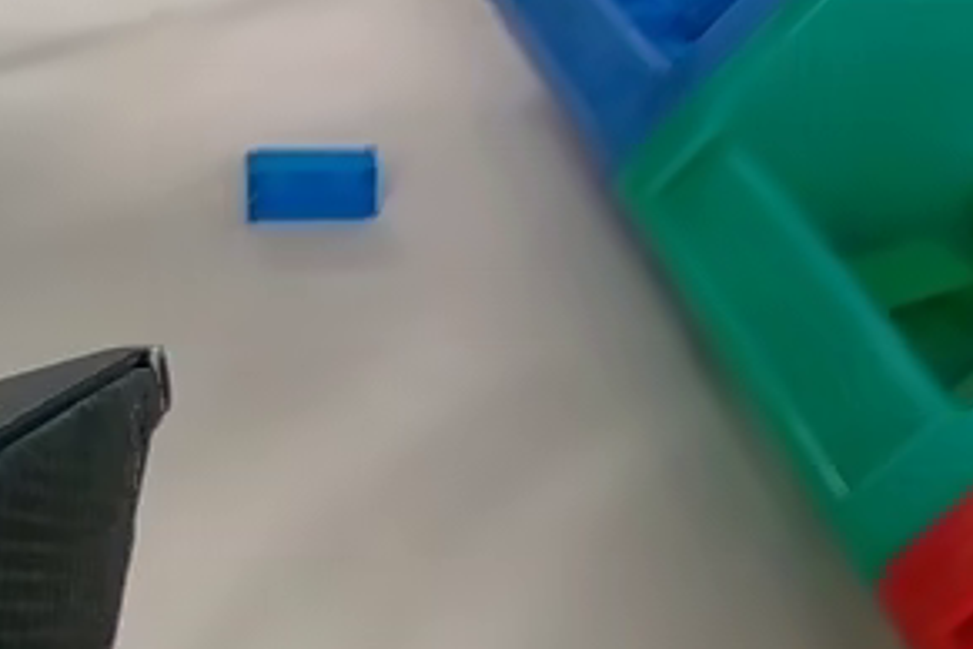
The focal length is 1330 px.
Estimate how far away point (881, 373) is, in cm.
22.5
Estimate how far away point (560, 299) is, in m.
0.300
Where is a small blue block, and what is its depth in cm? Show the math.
Location: (292, 182)
Edge pixels: (249, 185), (379, 185)
Apparent size = 379 - 249 = 130 px
Real size ~ 3.0 cm
Distance from the camera = focal length * real size / apparent size = 1330 * 3.0 / 130 = 30.7 cm
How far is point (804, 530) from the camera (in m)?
0.249
